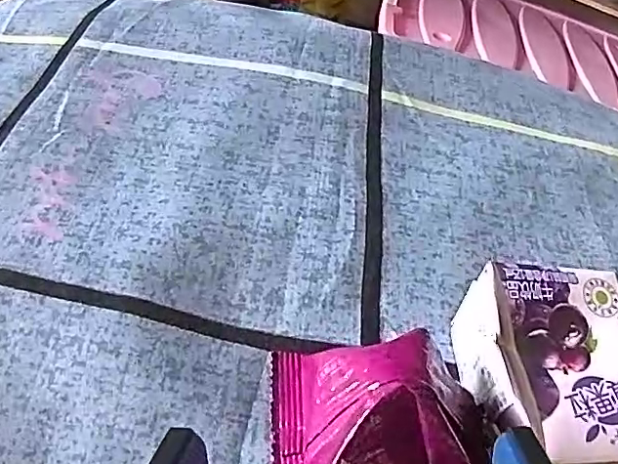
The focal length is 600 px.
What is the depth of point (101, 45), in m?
0.276
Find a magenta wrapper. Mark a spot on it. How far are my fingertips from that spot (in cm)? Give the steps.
Where the fingertips would meet: pixel (353, 438), depth ≈ 13.1 cm
Magenta wrapper: pixel (374, 425), depth ≈ 13.7 cm
Ahead = object depth − fingertip depth = 13.7 − 13.1 = 0.6 cm
Right of the fingertips ≈ 0.5 cm
Down from the fingertips ≈ -0.1 cm
Total distance = √(ahead² + right² + down²) = √(0.6² + 0.5² + (-0.1)²) = 0.8 cm
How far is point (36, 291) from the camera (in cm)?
17.6
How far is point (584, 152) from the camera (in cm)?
30.0
